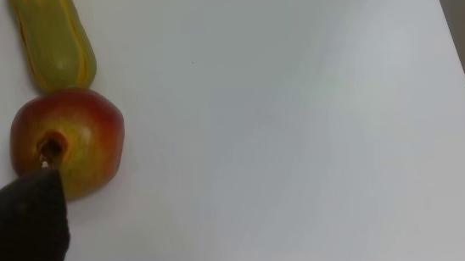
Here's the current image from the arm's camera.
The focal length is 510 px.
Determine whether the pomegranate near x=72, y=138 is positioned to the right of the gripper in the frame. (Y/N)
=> N.
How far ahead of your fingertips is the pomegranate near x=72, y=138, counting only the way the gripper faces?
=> Approximately 0.194 m.
